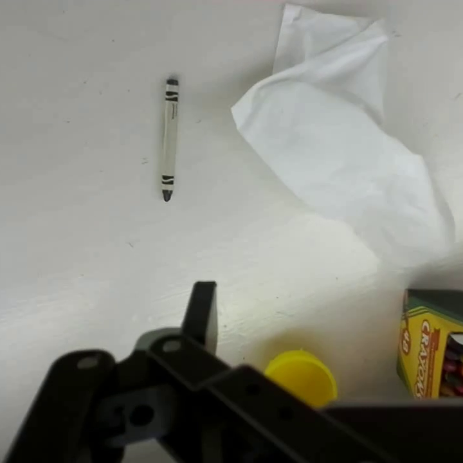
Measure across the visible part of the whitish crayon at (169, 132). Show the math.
Actual span: about 9.3 cm
Edges: (165, 201), (173, 75)
Span in the image = sqrt((173 - 165)^2 + (201 - 75)^2) = 126 px
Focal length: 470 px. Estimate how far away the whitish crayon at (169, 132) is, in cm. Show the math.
Distance from the camera = focal length * actual span / span in the image = 470 * 9.3 / 126 = 34.7 cm
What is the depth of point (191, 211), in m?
0.367
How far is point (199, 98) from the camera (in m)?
0.350
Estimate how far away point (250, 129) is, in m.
0.331
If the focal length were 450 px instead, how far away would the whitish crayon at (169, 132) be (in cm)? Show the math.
Distance from the camera = focal length * actual span / span in the image = 450 * 9.3 / 126 = 33.2 cm
